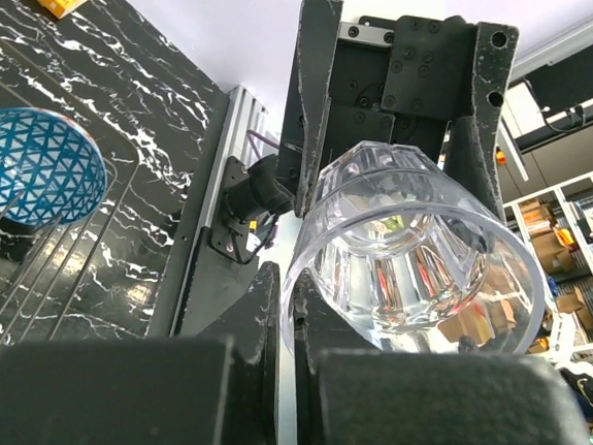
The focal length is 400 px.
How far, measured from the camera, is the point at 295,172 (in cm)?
22.0

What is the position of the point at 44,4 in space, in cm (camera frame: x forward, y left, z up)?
(52.8, 33.7, 29.2)

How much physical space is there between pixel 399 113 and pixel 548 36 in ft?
2.403

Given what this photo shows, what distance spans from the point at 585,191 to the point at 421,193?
174.39 inches

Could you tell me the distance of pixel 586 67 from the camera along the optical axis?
86.6 centimetres

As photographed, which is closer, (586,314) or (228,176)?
(228,176)

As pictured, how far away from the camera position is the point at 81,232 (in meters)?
0.441

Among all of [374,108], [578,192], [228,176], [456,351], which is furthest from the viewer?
[578,192]

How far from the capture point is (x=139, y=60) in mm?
638

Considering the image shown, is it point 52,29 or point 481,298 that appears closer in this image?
point 481,298

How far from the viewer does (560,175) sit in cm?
395.5

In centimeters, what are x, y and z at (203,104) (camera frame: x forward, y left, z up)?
(72.9, 16.9, 21.5)

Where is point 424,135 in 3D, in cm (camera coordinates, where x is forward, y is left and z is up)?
(22.7, -7.2, 4.9)

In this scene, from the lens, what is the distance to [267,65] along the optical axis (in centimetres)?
81.6

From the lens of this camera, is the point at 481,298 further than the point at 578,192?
No

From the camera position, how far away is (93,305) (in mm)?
438

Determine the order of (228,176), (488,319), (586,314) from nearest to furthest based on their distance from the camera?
(488,319) < (228,176) < (586,314)

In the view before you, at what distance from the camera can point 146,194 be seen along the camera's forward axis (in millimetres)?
553

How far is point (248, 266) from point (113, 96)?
325mm

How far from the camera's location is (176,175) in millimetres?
611

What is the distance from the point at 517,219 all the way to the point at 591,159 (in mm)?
893

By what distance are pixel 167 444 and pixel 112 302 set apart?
0.479 m
